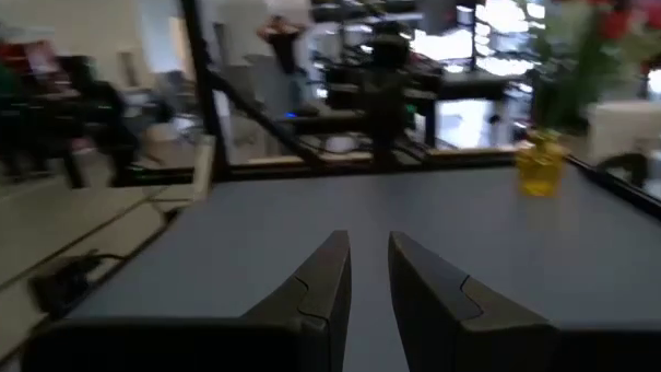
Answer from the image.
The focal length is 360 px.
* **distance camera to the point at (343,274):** 7.6 cm
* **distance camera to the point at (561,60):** 52.7 cm
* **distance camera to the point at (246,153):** 87.8 cm
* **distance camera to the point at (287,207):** 62.6 cm
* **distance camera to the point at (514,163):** 72.6 cm
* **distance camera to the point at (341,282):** 7.3 cm
